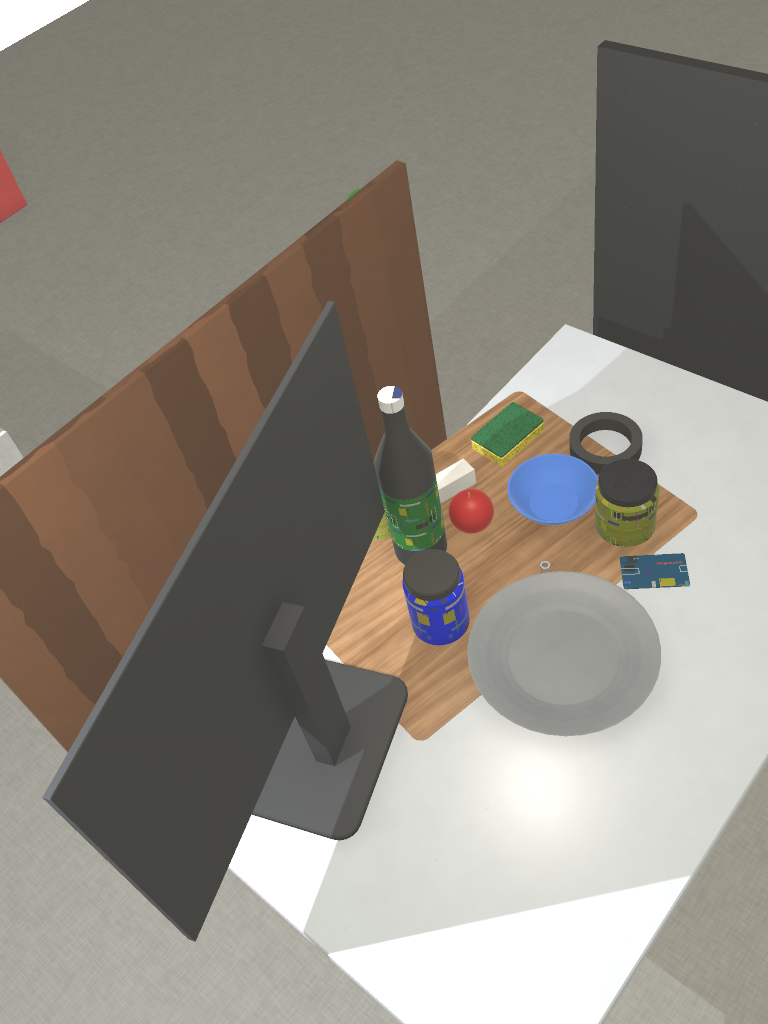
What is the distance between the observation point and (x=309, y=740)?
1148mm

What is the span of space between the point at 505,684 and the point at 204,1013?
1.17 m

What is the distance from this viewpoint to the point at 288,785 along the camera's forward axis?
1.18 m

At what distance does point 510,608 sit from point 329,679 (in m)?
0.29

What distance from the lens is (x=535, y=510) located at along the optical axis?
54.98 inches

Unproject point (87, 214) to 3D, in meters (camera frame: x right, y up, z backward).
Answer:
(-1.188, 1.192, -3.902)

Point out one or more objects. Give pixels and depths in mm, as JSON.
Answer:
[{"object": "bowl", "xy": [552, 489], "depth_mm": 1416}, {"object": "bottle", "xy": [407, 482], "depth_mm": 1228}]

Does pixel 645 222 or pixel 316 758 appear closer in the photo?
pixel 316 758

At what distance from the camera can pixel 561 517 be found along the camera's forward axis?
4.532 ft

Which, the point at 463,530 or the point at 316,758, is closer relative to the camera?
the point at 316,758

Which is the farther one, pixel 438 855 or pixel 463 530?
pixel 463 530

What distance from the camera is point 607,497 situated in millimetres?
1277

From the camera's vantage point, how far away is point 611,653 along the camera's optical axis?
1.23m

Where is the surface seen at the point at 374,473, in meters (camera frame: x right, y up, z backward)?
(-0.012, 0.048, -1.218)

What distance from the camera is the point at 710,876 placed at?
6.394 feet

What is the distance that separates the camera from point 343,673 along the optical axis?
4.157 feet

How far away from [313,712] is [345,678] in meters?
0.18

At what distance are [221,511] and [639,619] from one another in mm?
617
